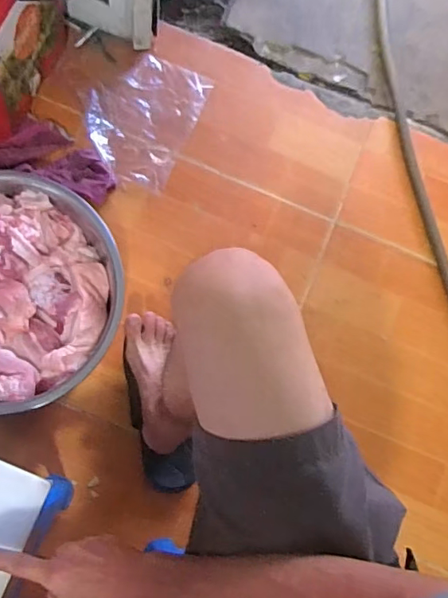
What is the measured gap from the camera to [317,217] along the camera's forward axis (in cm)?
98.0

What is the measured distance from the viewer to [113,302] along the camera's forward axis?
775 millimetres

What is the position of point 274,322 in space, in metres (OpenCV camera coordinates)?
(0.038, 0.020, 0.410)

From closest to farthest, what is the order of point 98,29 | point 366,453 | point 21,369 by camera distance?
point 21,369 < point 366,453 < point 98,29

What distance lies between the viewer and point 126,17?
3.095 feet

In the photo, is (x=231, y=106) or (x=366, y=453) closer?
(x=366, y=453)

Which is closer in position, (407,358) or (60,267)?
(60,267)

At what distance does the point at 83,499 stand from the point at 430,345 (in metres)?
0.65

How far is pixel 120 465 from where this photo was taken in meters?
0.82

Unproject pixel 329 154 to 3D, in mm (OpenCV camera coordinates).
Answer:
(193, -263, 1020)

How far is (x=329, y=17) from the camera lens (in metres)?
1.11

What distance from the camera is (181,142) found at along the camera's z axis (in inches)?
38.42

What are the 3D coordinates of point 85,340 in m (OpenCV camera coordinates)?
(-0.214, 0.065, 0.769)

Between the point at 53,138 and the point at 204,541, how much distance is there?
74.9 cm

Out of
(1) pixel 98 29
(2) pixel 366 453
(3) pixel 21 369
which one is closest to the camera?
(3) pixel 21 369

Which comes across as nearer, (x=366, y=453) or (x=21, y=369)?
(x=21, y=369)

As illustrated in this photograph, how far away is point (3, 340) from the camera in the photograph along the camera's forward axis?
75.6 cm

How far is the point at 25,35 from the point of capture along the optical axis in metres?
0.80

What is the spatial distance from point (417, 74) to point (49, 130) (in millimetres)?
710

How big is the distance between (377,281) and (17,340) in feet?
2.06

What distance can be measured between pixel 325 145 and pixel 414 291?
1.040ft

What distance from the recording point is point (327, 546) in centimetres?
40.9

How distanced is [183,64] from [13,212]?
1.484 feet
